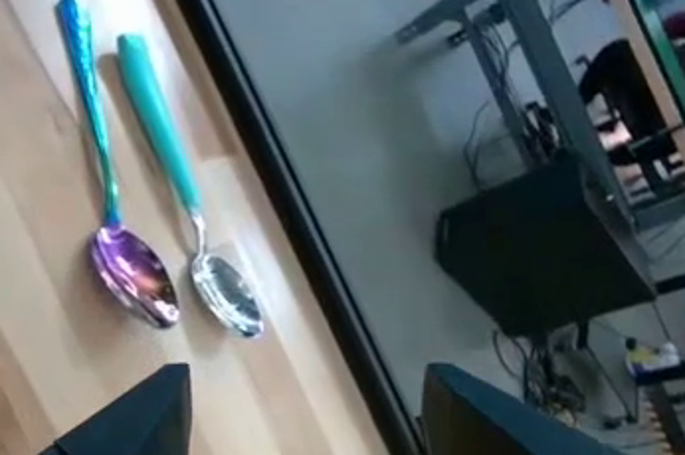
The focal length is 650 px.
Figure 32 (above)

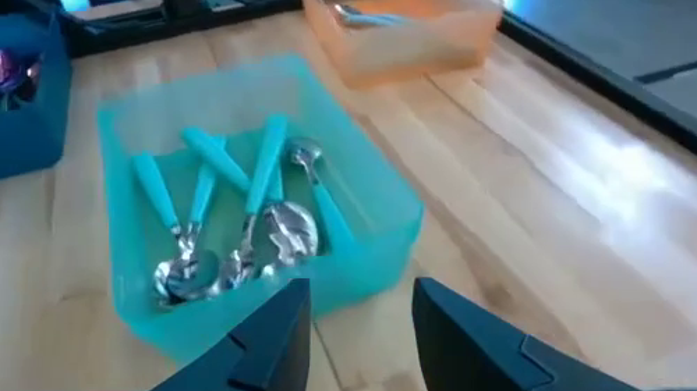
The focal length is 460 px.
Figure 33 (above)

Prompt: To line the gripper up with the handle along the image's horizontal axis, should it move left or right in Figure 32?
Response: left

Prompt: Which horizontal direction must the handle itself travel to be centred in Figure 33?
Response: right

